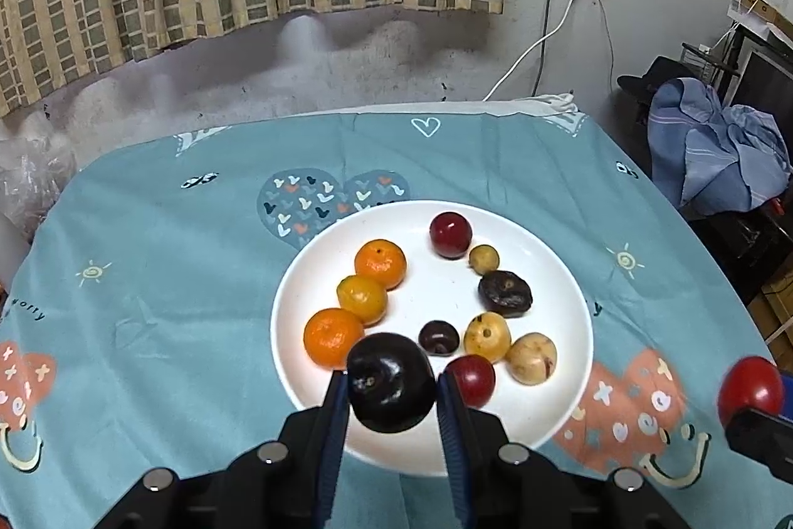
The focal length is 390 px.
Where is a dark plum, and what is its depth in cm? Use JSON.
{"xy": [389, 382], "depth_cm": 11.4}
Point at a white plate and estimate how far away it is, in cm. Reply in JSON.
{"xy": [570, 285], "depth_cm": 31.3}
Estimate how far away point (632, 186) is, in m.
0.435
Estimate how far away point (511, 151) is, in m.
0.479
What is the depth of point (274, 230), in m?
0.389
